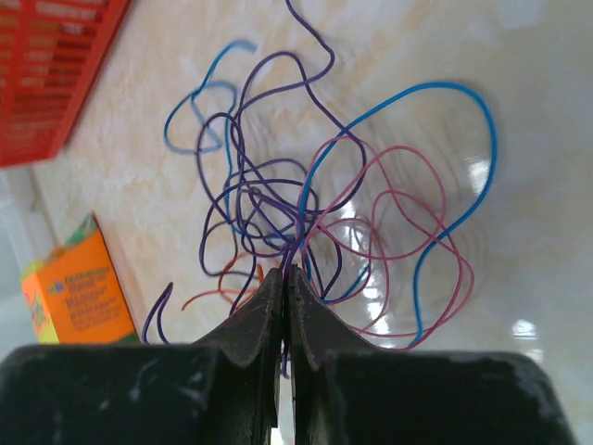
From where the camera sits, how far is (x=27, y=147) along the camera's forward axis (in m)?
0.34

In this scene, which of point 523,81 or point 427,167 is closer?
point 523,81

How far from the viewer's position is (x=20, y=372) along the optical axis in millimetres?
32

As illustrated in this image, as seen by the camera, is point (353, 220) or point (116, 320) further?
point (116, 320)

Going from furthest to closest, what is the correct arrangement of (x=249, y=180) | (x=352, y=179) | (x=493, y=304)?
(x=249, y=180) → (x=352, y=179) → (x=493, y=304)

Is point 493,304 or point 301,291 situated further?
point 493,304

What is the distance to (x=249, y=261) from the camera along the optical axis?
0.23 m

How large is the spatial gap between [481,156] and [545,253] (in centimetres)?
4.2

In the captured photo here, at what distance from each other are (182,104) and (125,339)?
24.2 cm

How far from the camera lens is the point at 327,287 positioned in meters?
0.20

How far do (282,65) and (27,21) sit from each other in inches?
6.68

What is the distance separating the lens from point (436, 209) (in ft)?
0.49

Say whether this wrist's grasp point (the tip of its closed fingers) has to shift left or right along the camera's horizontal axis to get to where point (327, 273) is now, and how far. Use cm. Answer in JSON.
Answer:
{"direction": "right", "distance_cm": 2.0}

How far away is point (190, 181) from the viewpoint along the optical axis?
257 millimetres

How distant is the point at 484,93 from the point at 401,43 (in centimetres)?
3.9

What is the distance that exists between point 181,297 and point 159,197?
0.272ft

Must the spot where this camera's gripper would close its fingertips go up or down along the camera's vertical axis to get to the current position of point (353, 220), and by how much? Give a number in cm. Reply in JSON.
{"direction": "up", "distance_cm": 2.3}

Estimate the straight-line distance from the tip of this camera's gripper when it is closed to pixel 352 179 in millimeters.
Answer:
57

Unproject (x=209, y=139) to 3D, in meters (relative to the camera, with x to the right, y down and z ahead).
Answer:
(-0.056, -0.055, 0.234)

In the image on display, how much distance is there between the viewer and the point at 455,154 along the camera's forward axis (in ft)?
0.46

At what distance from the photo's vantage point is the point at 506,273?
138 mm

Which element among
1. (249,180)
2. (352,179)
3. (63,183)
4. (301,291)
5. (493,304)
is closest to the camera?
(301,291)

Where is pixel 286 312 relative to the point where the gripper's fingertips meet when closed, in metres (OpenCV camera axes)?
(0.001, 0.004, -0.048)

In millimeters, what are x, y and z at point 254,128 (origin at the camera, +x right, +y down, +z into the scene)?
(-24, -56, 207)

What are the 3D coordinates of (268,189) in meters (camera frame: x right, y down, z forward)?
(-0.016, -0.021, 0.210)

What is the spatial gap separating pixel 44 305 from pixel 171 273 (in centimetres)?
13.1

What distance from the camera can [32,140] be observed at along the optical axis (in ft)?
1.10
